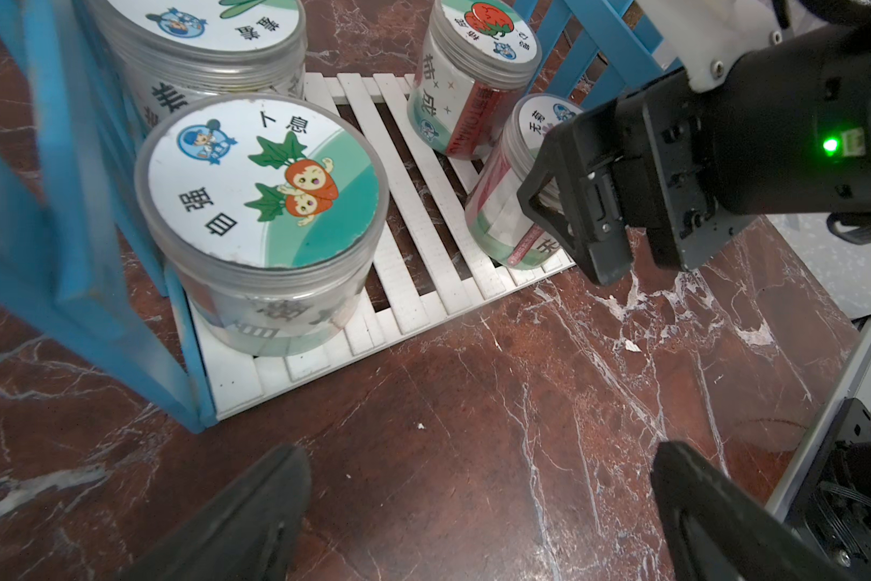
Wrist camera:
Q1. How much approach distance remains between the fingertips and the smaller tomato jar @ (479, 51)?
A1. 8.1 in along the approach axis.

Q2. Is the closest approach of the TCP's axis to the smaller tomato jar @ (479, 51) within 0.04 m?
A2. Nope.

